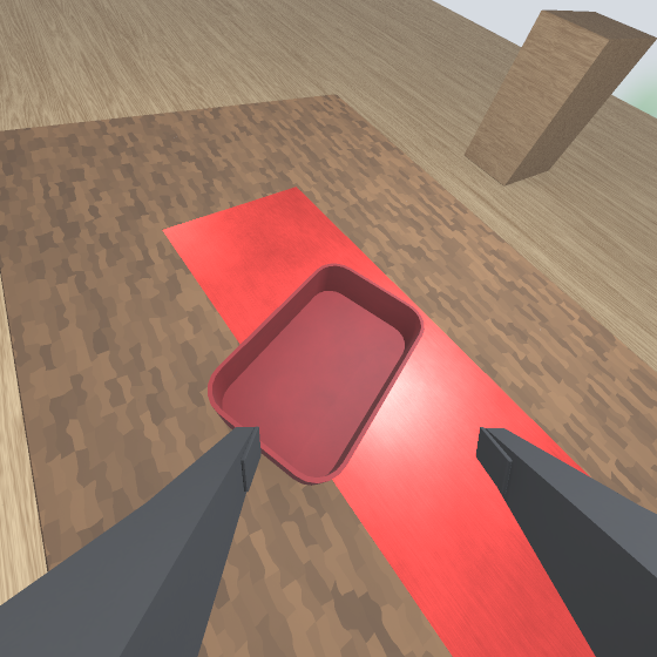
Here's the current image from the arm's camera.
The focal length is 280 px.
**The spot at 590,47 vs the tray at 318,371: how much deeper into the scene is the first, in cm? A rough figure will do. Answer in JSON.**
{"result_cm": 93}

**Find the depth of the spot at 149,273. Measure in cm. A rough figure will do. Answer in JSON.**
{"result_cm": 32}

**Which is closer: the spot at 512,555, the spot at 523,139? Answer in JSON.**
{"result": "spot at 512,555"}

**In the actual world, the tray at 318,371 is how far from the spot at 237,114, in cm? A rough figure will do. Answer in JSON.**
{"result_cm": 52}

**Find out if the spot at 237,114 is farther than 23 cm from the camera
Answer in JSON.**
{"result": true}

